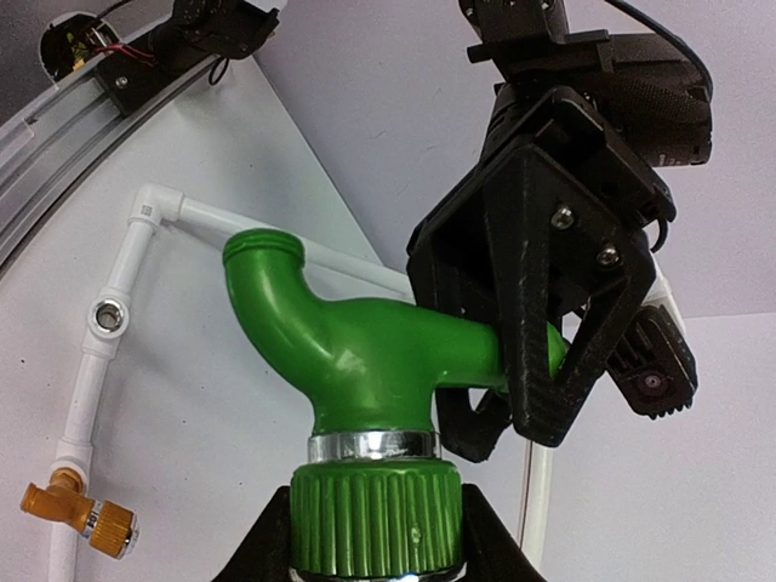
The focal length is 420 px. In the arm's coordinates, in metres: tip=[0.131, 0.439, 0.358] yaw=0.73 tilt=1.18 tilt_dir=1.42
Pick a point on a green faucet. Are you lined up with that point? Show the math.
Green faucet: pixel (376, 512)
Going straight down, the gripper lands at: (18, 387)
Gap right in the image ≈ -0.027 m, ignoring height (the point only appears right of the landing spot because of the viewpoint)
Gap up in the image ≈ 0.008 m, ignoring height (the point only appears below the landing spot because of the viewpoint)
Image right, in the arm's axes = (cos(yaw), sin(yaw)) = (cos(0.73), sin(0.73)) = (0.745, 0.667)
Image up, in the arm's axes = (-sin(yaw), cos(yaw)) = (-0.667, 0.745)
Move = gap right * image right + gap up * image up = -0.027 * (0.745, 0.667) + 0.008 * (-0.667, 0.745) = (-0.025, -0.012) m
Target = tip + move = (0.131, 0.439) + (-0.025, -0.012) = (0.106, 0.427) m
Length of the move = sqrt((-0.025)^2 + (-0.012)^2) = 0.028 m
Lined up (within 0.02 m)? 0.028 >= 0.02, so no
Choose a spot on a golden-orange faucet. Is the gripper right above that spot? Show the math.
Golden-orange faucet: pixel (106, 524)
Going straight down, the gripper lands at: (18, 387)
Gap right in the image ≈ 0.023 m
Gap up in the image ≈ -0.079 m
Image right, in the arm's axes = (cos(yaw), sin(yaw)) = (cos(0.73), sin(0.73)) = (0.745, 0.667)
Image up, in the arm's axes = (-sin(yaw), cos(yaw)) = (-0.667, 0.745)
Move = gap right * image right + gap up * image up = 0.023 * (0.745, 0.667) + (-0.079) * (-0.667, 0.745) = (0.070, -0.044) m
Target = tip + move = (0.131, 0.439) + (0.070, -0.044) = (0.201, 0.395) m
Length of the move = sqrt(0.070^2 + (-0.044)^2) = 0.083 m
Lined up (within 0.02 m)? 0.083 >= 0.02, so no
